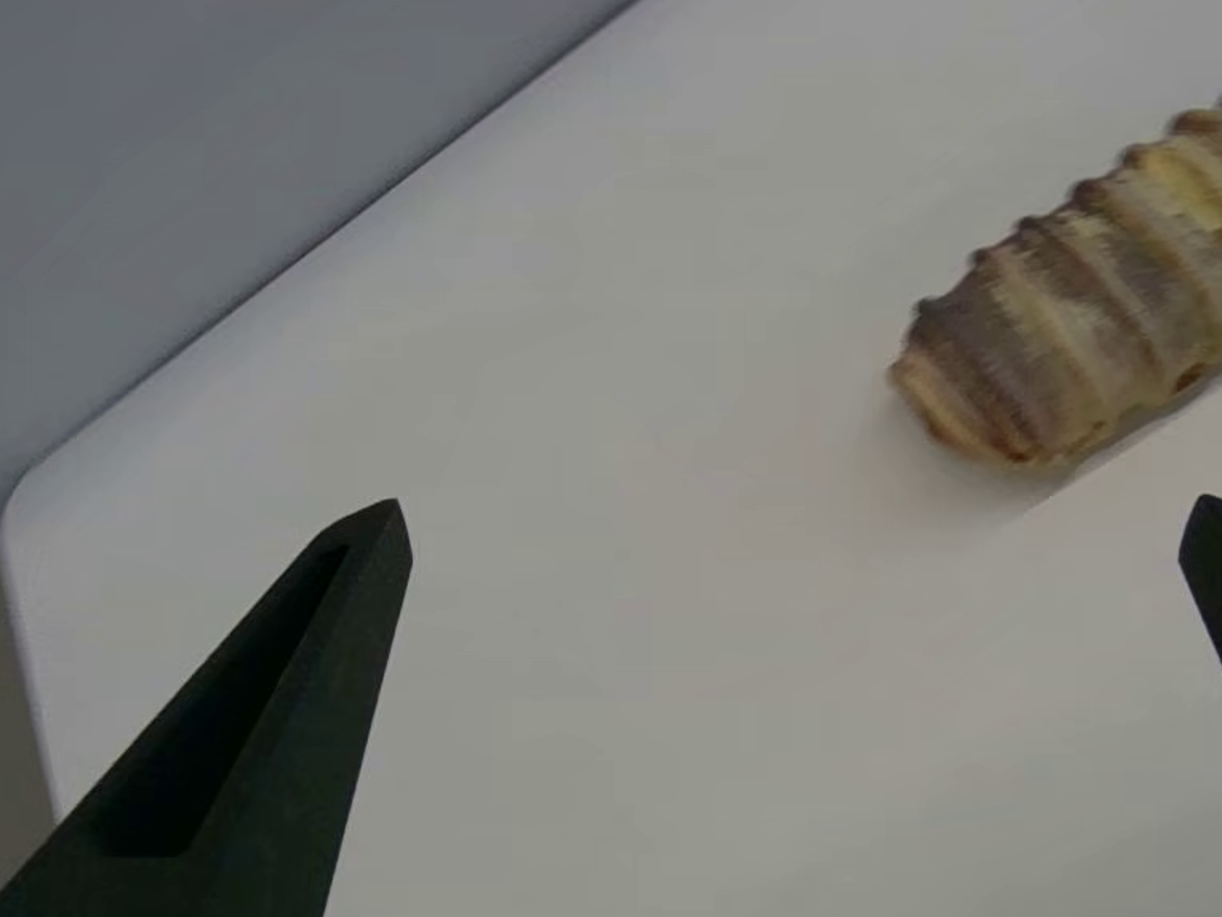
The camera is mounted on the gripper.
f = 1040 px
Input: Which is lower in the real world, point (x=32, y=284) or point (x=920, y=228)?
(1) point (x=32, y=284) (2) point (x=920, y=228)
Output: (2) point (x=920, y=228)
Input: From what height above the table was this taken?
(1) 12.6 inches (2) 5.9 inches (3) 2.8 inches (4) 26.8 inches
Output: (1) 12.6 inches
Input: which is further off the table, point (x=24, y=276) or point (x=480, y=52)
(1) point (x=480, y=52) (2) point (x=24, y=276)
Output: (2) point (x=24, y=276)
